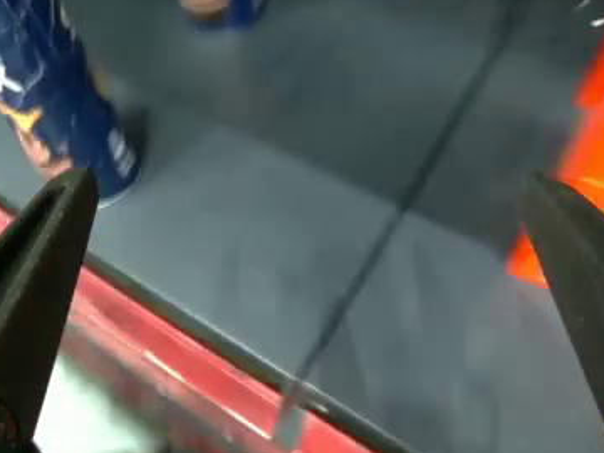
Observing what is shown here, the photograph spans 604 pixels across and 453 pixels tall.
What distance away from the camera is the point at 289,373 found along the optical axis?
0.965ft

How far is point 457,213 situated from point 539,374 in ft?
0.319

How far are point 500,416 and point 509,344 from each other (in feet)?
0.121

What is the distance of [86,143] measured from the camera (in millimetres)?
301

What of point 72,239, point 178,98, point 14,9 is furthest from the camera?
point 178,98

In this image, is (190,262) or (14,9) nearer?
(14,9)

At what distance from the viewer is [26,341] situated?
0.086m

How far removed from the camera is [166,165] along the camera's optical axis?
0.360 m

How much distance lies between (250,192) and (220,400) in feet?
0.409

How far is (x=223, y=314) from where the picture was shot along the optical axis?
31.1cm

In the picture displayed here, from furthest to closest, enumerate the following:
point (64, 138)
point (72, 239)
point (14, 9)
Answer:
point (64, 138), point (14, 9), point (72, 239)

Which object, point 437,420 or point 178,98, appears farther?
point 178,98

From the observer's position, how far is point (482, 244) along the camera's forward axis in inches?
12.69

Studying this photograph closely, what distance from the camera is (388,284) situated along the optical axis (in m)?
0.314

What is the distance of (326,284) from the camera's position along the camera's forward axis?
31.6cm

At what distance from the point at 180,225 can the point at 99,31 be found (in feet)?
0.627

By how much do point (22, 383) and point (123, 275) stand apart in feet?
0.820

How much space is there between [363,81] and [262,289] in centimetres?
16.6

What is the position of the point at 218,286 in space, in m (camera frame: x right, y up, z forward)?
(-0.047, -0.034, 0.319)

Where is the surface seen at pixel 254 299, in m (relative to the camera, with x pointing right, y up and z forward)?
(-0.026, -0.040, 0.314)

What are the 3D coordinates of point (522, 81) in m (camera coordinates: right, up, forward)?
(0.149, 0.098, 0.376)

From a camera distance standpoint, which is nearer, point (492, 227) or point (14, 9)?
point (14, 9)

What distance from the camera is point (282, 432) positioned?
30.4 cm
